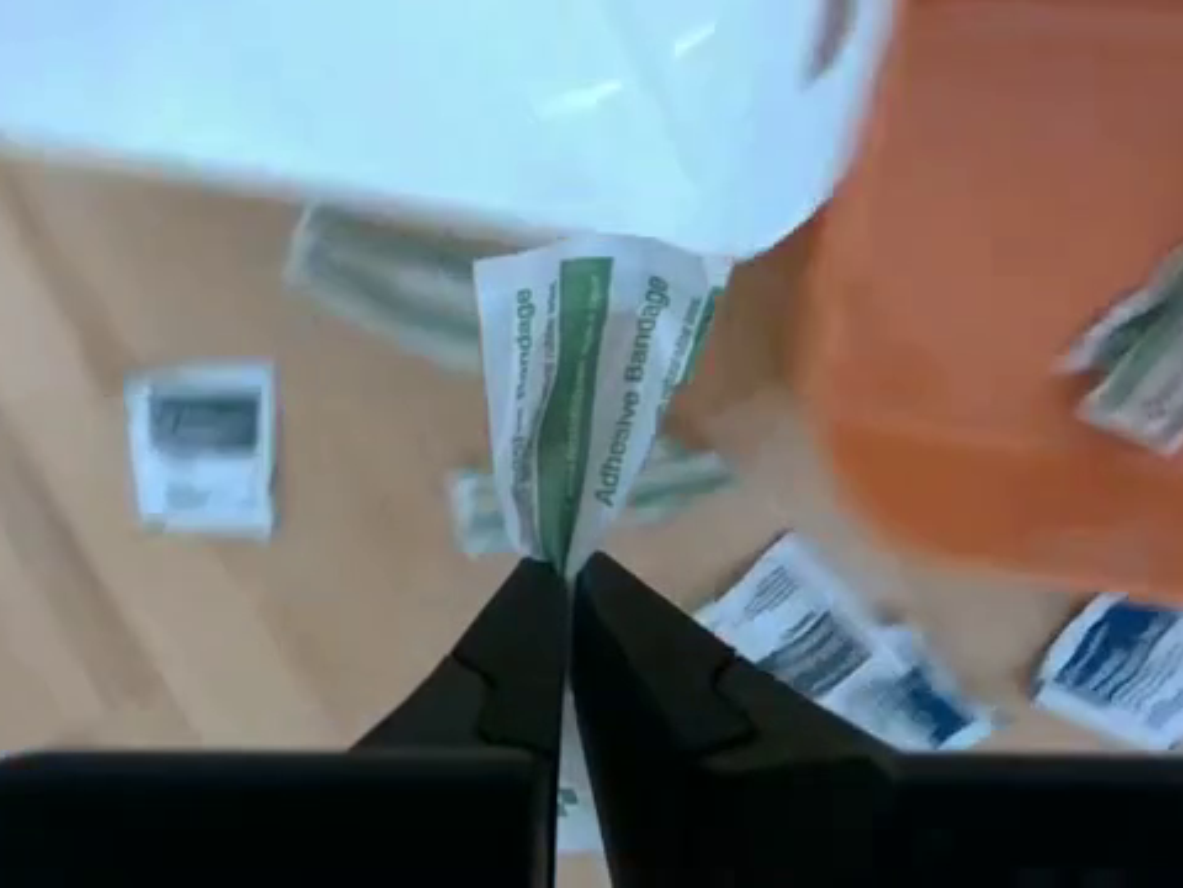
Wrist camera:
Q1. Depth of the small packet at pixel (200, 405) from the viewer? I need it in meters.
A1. 0.252 meters

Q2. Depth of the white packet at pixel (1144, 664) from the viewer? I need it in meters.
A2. 0.234 meters

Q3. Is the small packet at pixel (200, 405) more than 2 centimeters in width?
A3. Yes

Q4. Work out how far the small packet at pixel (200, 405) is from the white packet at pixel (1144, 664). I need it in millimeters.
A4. 296 millimeters

